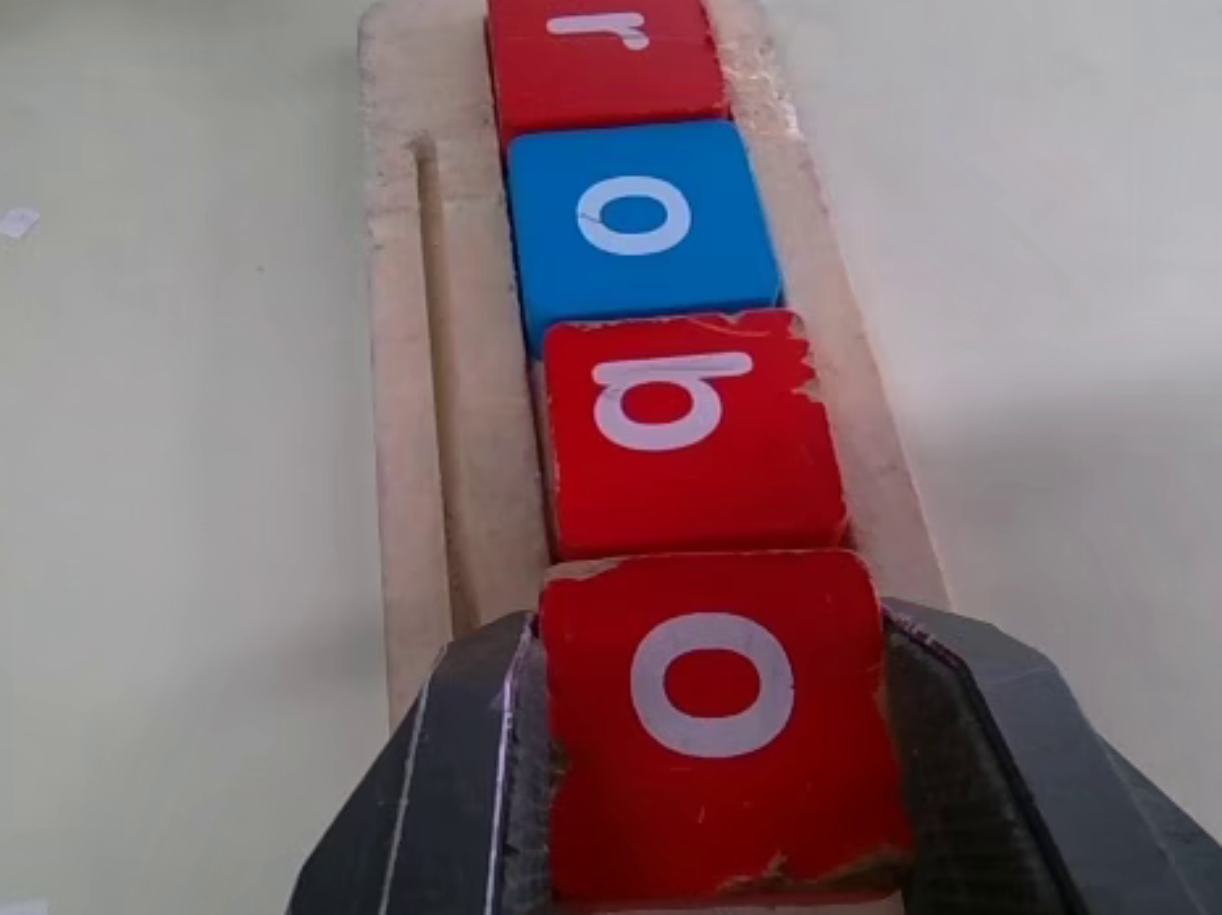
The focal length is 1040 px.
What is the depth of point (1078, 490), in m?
0.121
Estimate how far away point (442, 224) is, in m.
0.136
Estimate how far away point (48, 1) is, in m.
0.163
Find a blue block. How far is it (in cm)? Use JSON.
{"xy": [642, 222], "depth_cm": 12.8}
